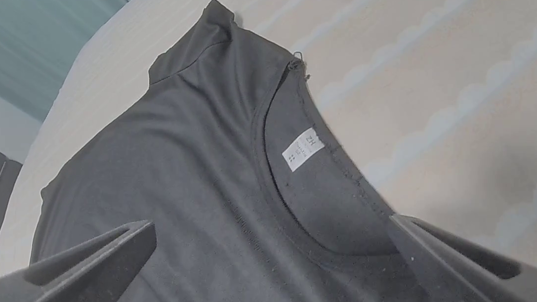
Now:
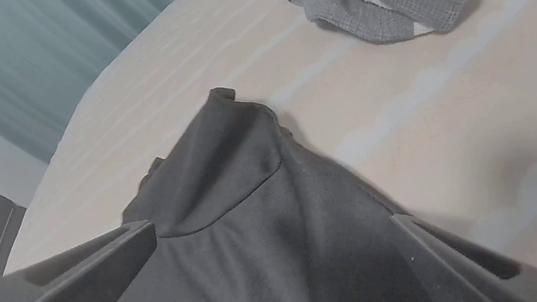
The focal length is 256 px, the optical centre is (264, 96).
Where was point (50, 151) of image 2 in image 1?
[45, 108]
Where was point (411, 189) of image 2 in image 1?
[276, 37]
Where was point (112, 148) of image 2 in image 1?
[126, 66]
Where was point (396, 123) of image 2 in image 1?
[277, 18]
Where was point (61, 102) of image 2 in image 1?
[54, 59]
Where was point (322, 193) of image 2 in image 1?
[242, 41]
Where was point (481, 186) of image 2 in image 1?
[300, 32]
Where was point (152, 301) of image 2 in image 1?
[162, 112]
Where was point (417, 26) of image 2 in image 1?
out of view
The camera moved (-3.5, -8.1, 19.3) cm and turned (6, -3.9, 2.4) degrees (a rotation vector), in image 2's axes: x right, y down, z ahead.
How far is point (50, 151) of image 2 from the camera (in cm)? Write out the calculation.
Same point in image 1: (45, 108)
Lens distortion: too large to triangulate
Depth ≈ 177.1 cm
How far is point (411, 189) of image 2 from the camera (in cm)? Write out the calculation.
Same point in image 1: (276, 37)
Lens distortion: too large to triangulate
Depth ≈ 10.3 cm
